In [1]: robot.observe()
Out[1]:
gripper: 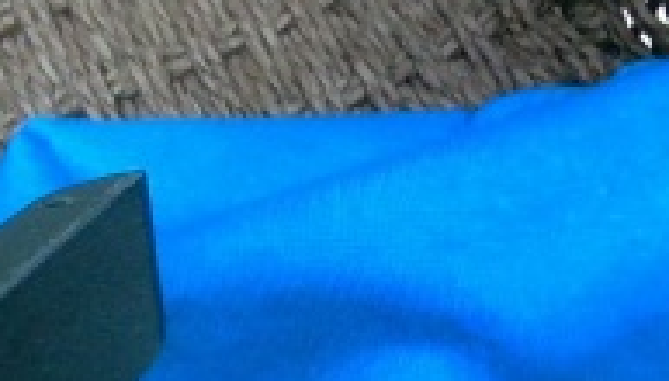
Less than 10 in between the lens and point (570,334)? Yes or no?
yes
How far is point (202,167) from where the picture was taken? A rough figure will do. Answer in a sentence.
I'd say 6 in.
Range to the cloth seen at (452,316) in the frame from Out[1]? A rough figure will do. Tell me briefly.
5 in, roughly.
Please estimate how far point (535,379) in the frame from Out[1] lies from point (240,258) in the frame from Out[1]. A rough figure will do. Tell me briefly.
Roughly 2 in in a straight line.
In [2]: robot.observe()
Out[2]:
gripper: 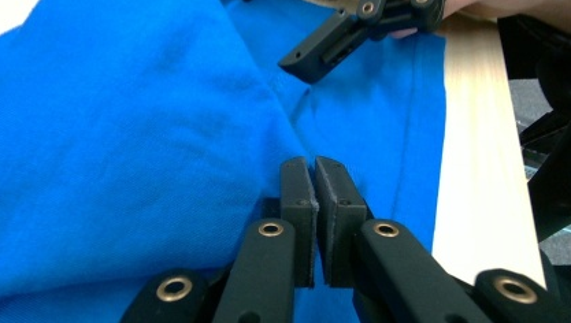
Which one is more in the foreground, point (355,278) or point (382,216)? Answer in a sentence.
That would be point (355,278).
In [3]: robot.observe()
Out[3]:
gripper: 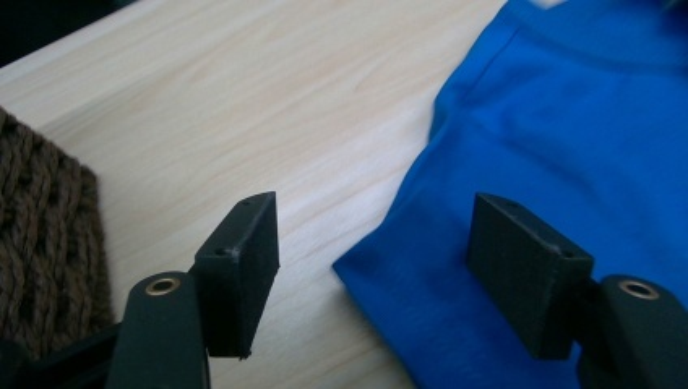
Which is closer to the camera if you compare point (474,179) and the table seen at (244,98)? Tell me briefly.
Point (474,179), I think.
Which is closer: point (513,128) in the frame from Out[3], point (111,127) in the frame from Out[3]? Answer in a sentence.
The closer one is point (513,128) in the frame from Out[3].
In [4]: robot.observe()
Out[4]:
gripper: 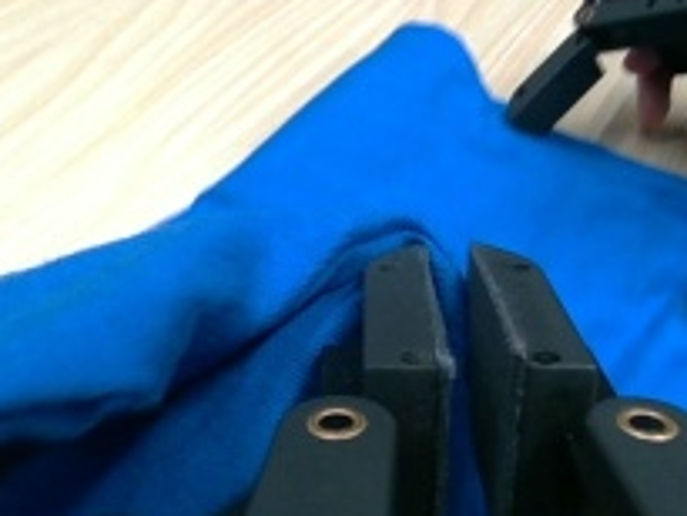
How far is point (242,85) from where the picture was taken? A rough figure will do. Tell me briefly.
Roughly 11 in from the viewpoint.
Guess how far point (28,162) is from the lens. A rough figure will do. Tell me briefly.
Estimated at 10 in.
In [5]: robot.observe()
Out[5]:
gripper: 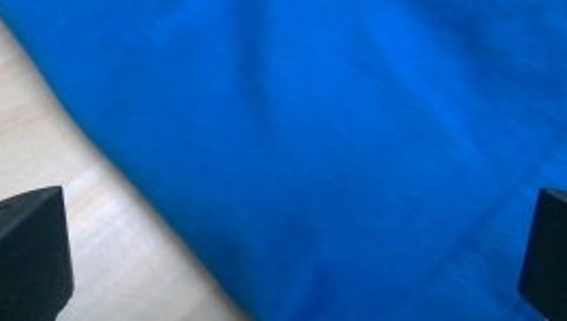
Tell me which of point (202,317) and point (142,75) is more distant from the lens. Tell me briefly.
Point (142,75).
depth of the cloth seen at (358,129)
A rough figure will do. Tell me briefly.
About 6 in.
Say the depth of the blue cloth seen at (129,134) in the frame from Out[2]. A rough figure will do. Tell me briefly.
4 in from the camera.
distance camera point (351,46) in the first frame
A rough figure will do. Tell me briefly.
Roughly 7 in.
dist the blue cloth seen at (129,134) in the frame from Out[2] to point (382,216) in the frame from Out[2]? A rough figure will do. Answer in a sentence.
The distance is about 4 in.
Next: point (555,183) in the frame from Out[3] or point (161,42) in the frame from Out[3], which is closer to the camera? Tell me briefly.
Should be point (555,183) in the frame from Out[3].
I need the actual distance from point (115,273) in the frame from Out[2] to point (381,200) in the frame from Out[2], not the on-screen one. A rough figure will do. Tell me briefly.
Looks like 4 in.
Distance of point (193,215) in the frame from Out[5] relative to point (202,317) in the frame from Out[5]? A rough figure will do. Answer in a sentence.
My estimate is 1 in.
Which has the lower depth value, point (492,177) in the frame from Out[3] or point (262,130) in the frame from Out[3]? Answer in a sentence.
That would be point (492,177) in the frame from Out[3].
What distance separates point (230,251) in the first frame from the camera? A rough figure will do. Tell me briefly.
5 in or so.
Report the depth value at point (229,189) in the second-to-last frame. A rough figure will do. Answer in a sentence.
Point (229,189) in the second-to-last frame sits about 9 in away.
